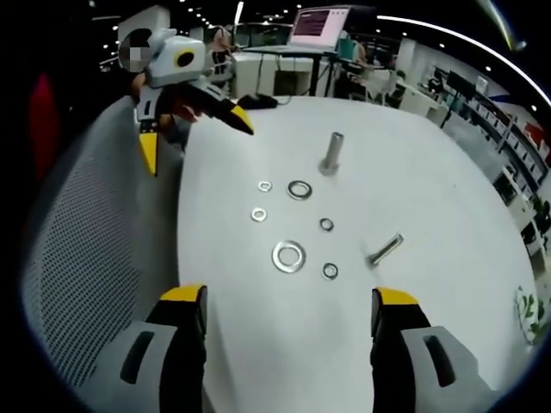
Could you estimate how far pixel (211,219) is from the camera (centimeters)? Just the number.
21.2

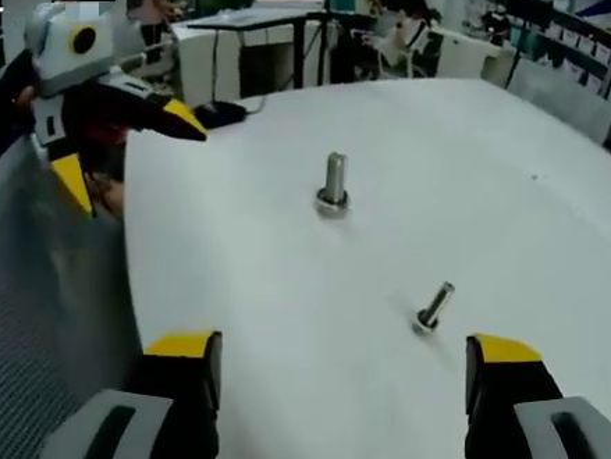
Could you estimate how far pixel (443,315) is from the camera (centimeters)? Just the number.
22.7

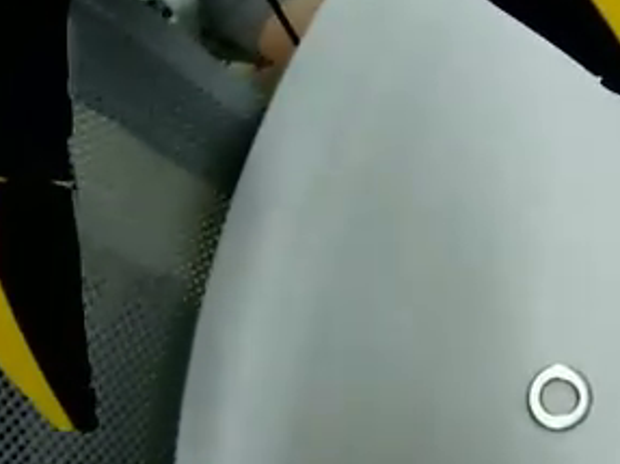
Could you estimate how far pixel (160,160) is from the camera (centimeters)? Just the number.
19.0

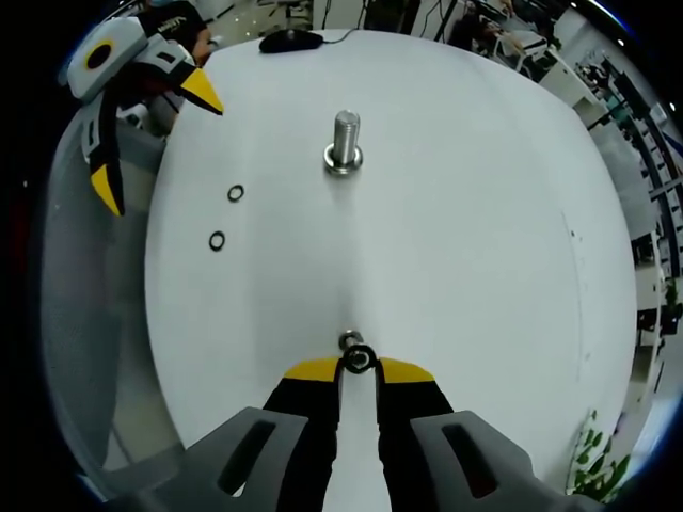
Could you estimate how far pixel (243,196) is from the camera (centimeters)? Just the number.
19.2

